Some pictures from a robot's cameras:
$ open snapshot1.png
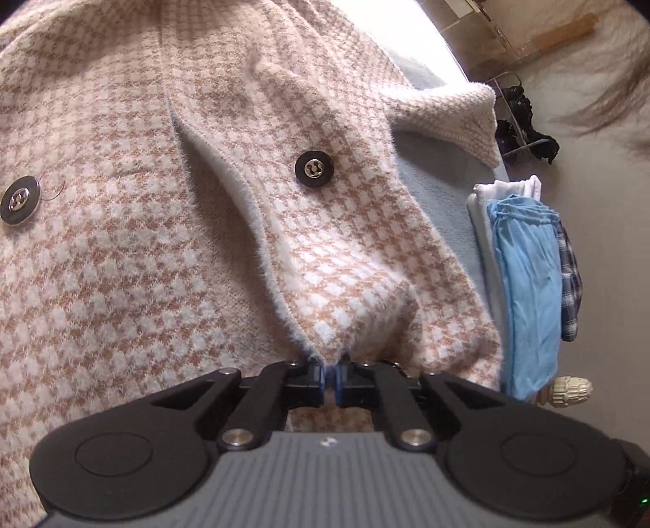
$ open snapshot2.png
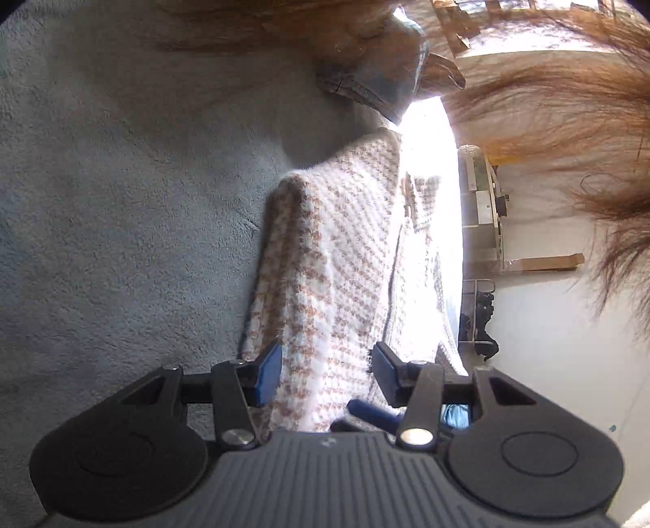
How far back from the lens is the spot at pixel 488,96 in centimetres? 168.8cm or so.
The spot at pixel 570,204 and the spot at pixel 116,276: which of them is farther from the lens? My answer is the spot at pixel 570,204.
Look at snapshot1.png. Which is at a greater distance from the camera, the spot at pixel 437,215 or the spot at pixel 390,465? The spot at pixel 437,215 is deeper.
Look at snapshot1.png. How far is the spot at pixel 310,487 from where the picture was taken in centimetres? It's about 4.5cm away.
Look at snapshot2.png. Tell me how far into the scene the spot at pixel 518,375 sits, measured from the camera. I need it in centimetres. I'd estimate 172.6cm.
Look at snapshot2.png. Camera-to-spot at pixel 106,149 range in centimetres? The spot at pixel 106,149 sits about 10.3cm away.
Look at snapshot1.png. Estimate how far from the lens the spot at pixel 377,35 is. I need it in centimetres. The camera is 40.9cm from the spot at pixel 377,35.
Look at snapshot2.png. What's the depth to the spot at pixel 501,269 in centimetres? About 202.5cm from the camera.
